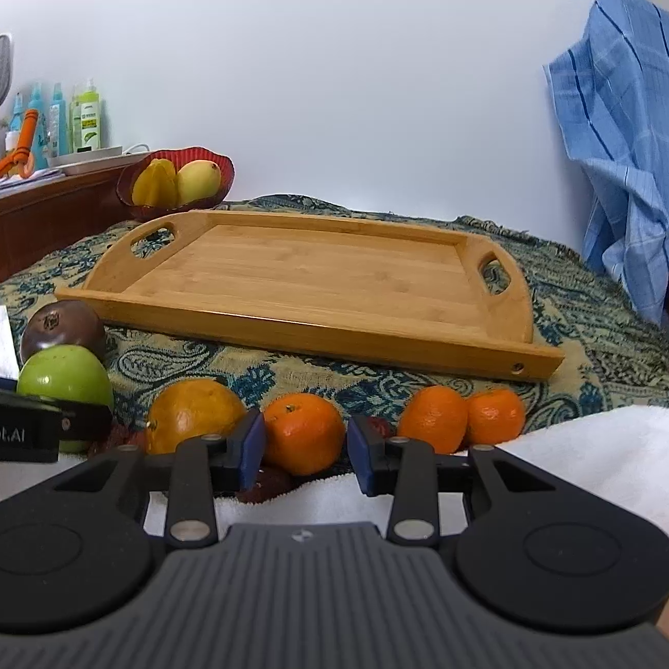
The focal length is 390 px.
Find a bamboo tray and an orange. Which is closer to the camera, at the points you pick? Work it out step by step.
Bamboo tray: at (369, 291), depth: about 31.3 cm
Orange: at (303, 426), depth: about 14.5 cm
Comparison: 14.5 < 31.3
Answer: orange
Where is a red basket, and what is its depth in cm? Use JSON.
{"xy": [126, 189], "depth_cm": 61.3}
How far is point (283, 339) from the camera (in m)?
0.24
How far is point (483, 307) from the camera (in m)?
0.28
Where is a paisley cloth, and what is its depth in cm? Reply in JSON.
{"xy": [621, 361], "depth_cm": 24.2}
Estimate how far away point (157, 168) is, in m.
0.54
